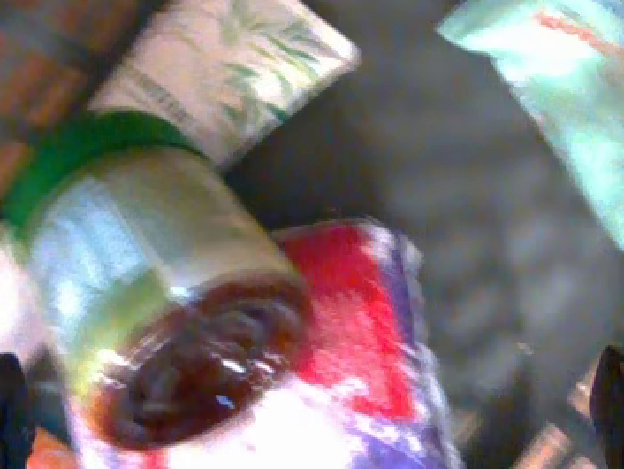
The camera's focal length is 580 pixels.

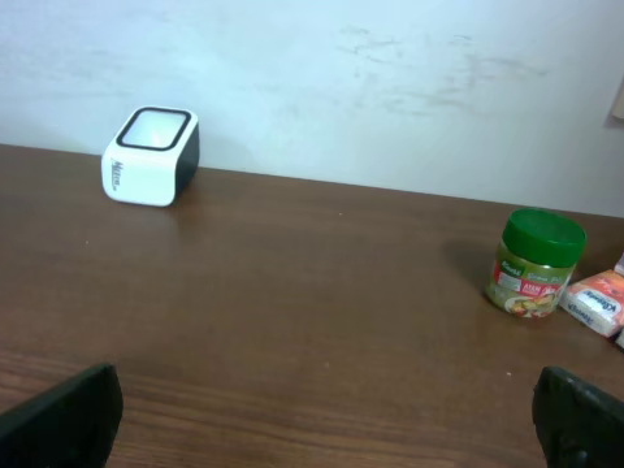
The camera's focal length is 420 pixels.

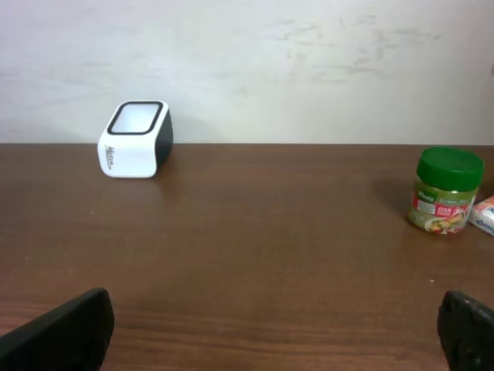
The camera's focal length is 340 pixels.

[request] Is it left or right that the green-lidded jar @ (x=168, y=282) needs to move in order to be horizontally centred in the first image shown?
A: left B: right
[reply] B
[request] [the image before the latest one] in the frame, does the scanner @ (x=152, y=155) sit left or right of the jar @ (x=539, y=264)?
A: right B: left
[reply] B
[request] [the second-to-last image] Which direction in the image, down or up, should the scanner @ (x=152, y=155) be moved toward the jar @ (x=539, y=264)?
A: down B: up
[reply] A
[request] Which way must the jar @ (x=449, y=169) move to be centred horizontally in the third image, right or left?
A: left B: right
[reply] A
